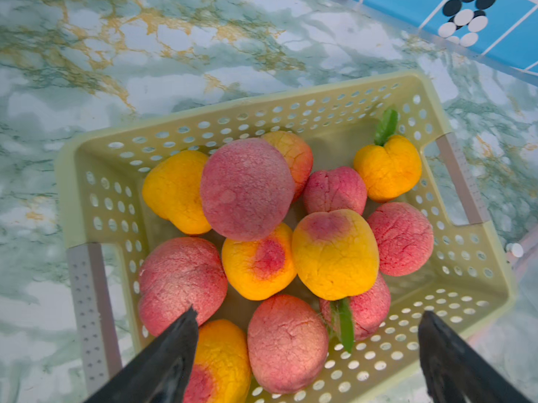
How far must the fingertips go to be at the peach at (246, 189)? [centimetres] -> Around 9.0 cm
